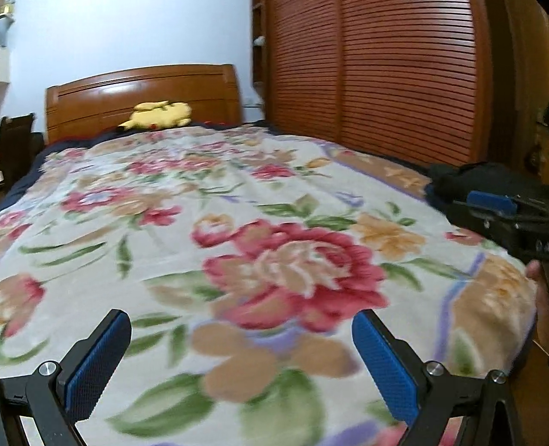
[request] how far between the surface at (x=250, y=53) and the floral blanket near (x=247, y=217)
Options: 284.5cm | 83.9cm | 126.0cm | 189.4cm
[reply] 189.4cm
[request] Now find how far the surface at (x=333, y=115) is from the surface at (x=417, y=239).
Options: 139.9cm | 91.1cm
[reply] 91.1cm
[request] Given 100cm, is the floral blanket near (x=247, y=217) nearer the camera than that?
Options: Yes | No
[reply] Yes
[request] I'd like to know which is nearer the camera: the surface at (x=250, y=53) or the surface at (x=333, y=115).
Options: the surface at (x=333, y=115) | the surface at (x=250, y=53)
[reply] the surface at (x=333, y=115)
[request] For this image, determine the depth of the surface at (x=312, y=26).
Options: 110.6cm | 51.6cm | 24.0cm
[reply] 110.6cm
